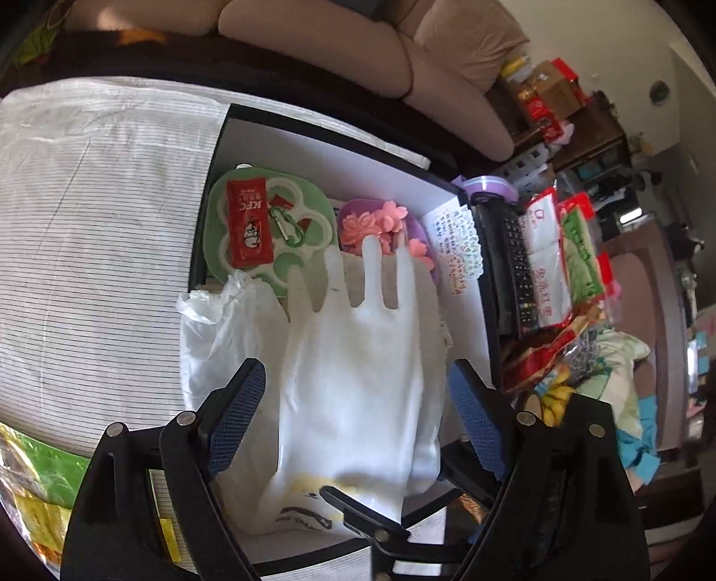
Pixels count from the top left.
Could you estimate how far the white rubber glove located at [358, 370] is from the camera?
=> 0.144m
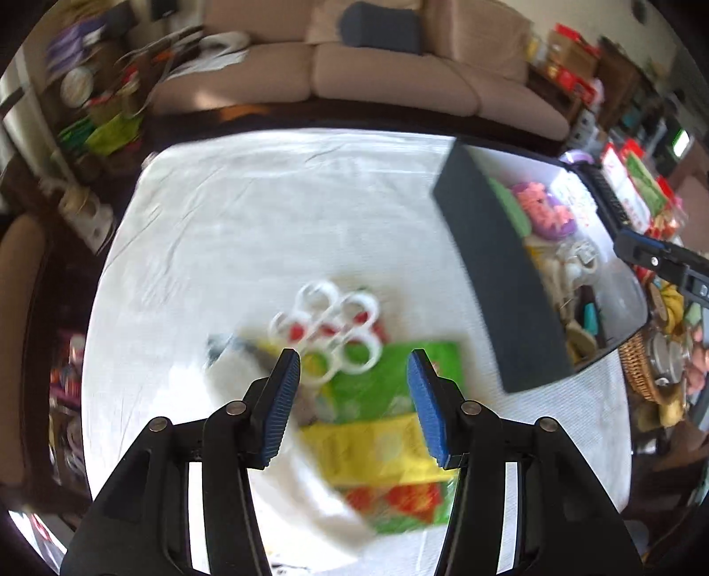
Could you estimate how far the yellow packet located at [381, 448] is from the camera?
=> 0.224m
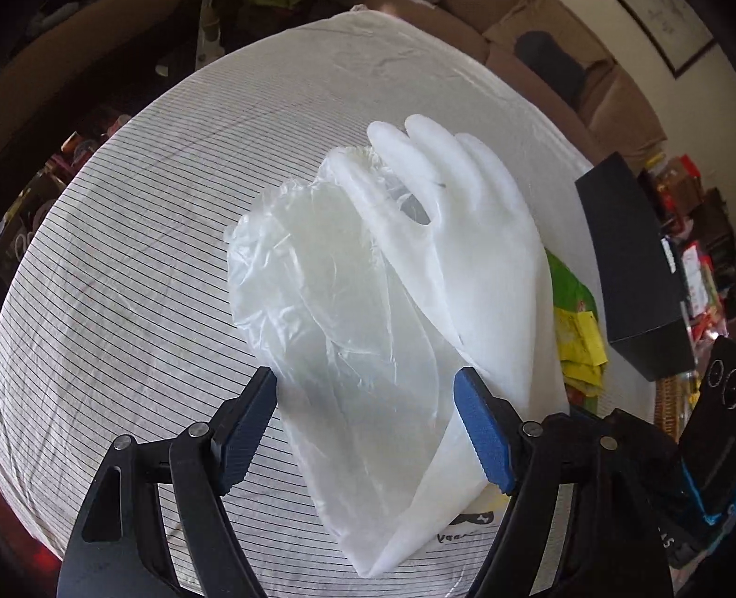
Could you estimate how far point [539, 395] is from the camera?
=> 0.127m
